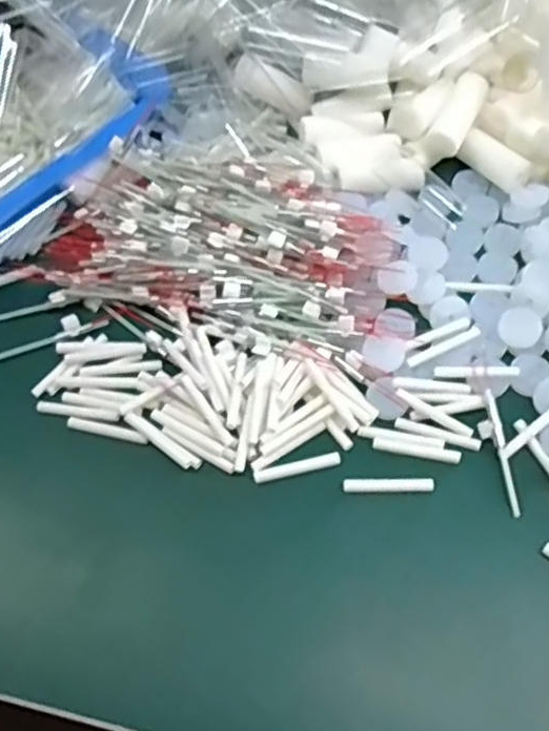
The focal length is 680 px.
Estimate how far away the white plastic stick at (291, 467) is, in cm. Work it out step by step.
Opposite edges: (253, 478), (340, 457)
Physical span ~ 4.2 cm
Span in the image = sqrt((340 - 253)**2 + (478 - 457)**2) = 89 px
Distance = focal length * physical span / span in the image = 680 * 4.2 / 89 = 32.1 cm
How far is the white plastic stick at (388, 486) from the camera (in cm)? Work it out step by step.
Opposite edges: (342, 486), (435, 485)
Physical span ~ 4.2 cm
Span in the image = sqrt((435 - 342)**2 + (486 - 485)**2) = 93 px
Distance = focal length * physical span / span in the image = 680 * 4.2 / 93 = 30.7 cm
